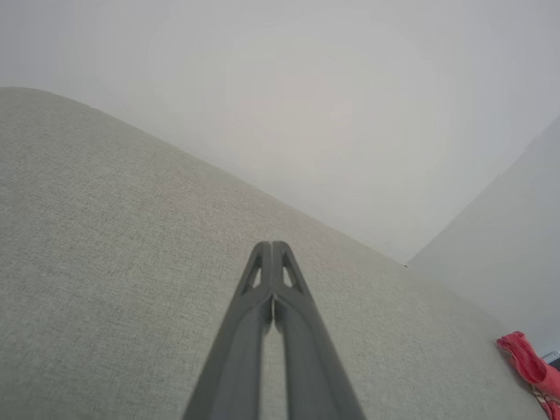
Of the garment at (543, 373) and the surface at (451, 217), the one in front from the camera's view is the garment at (543, 373).
